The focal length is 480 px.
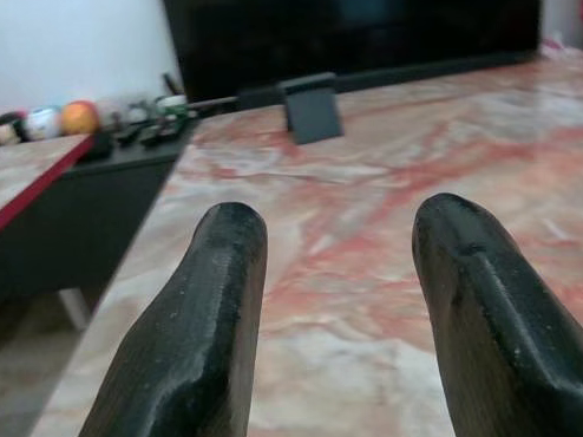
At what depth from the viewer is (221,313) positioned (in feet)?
0.214

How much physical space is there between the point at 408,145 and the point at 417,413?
37.7 centimetres

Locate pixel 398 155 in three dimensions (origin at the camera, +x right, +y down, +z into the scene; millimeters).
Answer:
(121, -72, 537)

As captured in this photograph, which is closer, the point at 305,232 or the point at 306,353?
the point at 306,353

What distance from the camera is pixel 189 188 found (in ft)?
1.840

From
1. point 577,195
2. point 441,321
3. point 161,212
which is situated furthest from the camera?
point 161,212

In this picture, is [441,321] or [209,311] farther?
[441,321]

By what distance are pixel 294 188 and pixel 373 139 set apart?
15.1 centimetres

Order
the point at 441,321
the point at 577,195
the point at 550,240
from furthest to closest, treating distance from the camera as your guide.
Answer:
1. the point at 577,195
2. the point at 550,240
3. the point at 441,321

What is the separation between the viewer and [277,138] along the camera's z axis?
672 mm

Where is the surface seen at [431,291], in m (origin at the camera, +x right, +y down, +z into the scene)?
(0.027, 0.014, 0.094)

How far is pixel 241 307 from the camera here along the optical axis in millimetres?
69

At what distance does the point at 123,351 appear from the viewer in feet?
0.212

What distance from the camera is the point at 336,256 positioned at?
375 mm

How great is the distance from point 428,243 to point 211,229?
0.140ft

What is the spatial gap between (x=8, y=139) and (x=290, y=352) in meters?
1.493

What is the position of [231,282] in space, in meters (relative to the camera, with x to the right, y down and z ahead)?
(-0.009, 0.009, 0.072)

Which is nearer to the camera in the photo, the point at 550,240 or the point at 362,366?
the point at 362,366

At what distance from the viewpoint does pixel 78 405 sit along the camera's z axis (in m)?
0.284

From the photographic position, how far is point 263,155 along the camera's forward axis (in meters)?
0.618

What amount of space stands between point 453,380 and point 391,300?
24.0cm

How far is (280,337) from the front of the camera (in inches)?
11.98

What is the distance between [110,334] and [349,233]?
197 millimetres
